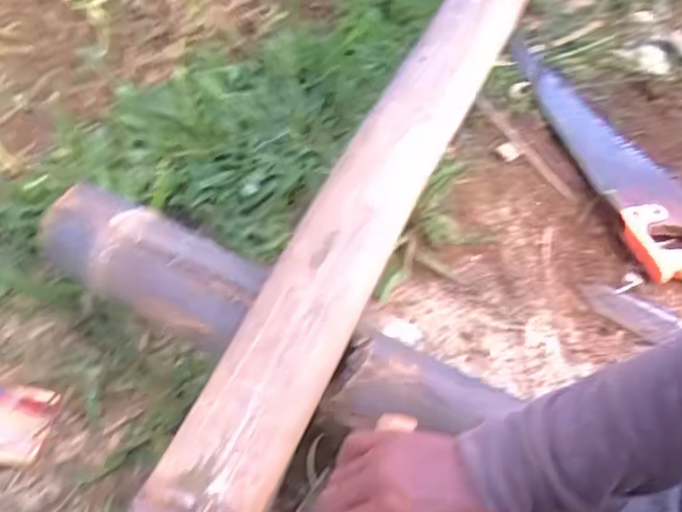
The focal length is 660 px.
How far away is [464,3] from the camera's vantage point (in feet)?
2.50

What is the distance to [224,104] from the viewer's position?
884 mm

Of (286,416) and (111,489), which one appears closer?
(286,416)

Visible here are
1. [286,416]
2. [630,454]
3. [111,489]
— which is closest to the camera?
[630,454]

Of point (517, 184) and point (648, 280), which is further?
point (517, 184)

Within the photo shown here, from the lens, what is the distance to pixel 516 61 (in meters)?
1.04

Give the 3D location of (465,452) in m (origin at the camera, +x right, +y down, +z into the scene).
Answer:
(0.082, 0.130, 0.433)

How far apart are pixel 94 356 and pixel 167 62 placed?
18.90 inches

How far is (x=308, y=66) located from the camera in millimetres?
973

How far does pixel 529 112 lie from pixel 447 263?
0.29 meters

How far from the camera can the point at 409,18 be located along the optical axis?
1.06m

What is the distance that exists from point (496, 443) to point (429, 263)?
1.377 ft

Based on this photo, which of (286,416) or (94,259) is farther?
(94,259)

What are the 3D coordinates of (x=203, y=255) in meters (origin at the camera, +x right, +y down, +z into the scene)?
(-0.132, 0.000, 0.632)

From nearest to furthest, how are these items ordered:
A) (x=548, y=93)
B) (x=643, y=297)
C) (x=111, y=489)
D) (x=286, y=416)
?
1. (x=286, y=416)
2. (x=111, y=489)
3. (x=643, y=297)
4. (x=548, y=93)

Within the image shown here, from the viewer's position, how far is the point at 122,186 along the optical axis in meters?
0.83

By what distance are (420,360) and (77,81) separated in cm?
71.8

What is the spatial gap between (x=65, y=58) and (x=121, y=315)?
1.649 ft

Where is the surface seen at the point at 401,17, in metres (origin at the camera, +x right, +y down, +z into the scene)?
(0.093, -0.368, 1.065)

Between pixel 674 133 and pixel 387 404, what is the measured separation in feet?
2.24

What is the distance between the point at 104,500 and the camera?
0.62 metres

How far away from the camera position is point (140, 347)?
728 mm

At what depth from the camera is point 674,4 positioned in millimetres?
1161
